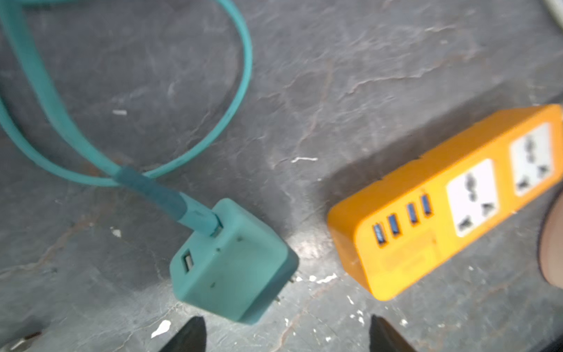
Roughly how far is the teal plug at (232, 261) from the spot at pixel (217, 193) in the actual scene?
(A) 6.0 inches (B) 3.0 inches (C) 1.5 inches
(C) 1.5 inches
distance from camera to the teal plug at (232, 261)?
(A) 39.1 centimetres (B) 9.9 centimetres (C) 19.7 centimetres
(B) 9.9 centimetres
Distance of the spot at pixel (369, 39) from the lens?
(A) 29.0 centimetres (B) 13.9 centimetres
(B) 13.9 centimetres
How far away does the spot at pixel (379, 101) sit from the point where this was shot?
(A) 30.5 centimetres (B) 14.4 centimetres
(B) 14.4 centimetres
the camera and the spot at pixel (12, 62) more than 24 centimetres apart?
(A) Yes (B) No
(B) No
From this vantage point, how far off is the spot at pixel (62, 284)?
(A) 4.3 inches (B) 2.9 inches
(A) 4.3 inches
